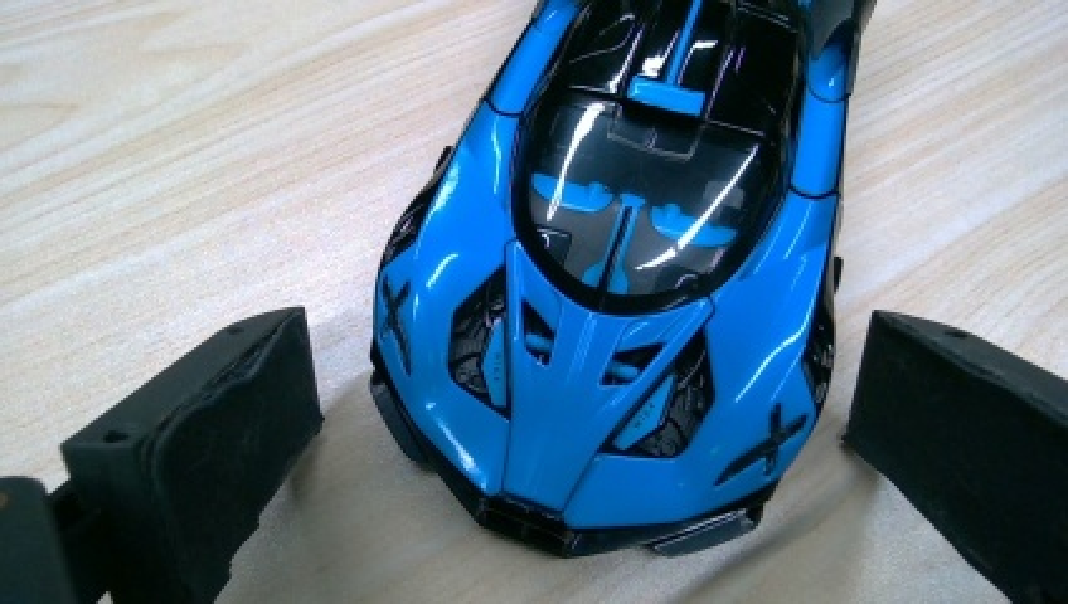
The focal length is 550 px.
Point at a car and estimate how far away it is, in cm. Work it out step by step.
Position in the image: (603, 341)
Endpoints: (388, 241), (833, 291)
Size in pixels = √((833 - 388)² + (291 - 241)²) = 448 px
True size ≈ 7.1 cm
Distance from the camera = focal length · true size / size in pixels = 550 · 7.1 / 448 = 8.7 cm
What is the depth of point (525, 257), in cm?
8.6
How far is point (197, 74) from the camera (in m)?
0.136
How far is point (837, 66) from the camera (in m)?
0.100
